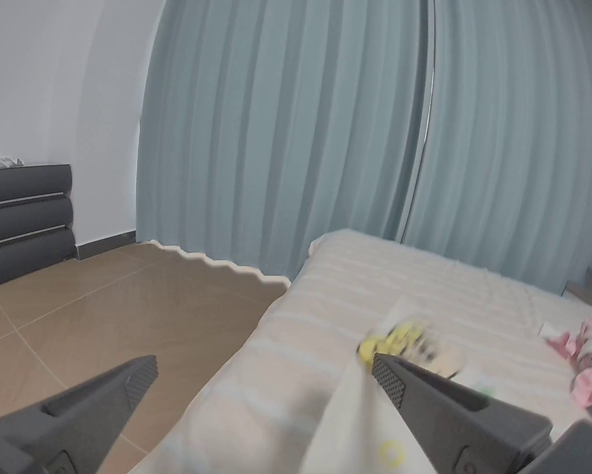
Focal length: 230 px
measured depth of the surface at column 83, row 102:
78.7 cm
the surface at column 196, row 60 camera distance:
107.8 cm
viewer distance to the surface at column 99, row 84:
83.4 cm
